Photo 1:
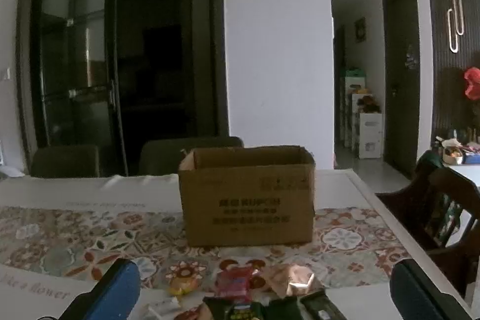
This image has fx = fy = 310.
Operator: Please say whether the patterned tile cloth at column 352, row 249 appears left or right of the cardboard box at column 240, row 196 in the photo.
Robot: Right
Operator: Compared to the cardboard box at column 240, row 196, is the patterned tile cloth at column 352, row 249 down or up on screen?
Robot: Down
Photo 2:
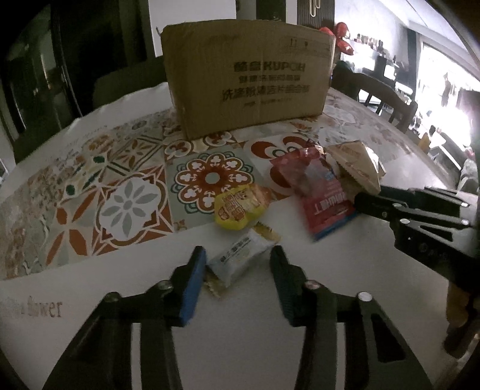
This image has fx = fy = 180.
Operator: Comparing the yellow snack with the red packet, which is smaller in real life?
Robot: The yellow snack
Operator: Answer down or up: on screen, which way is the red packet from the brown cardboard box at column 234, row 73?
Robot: Down
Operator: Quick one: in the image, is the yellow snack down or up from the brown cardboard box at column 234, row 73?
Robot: Down
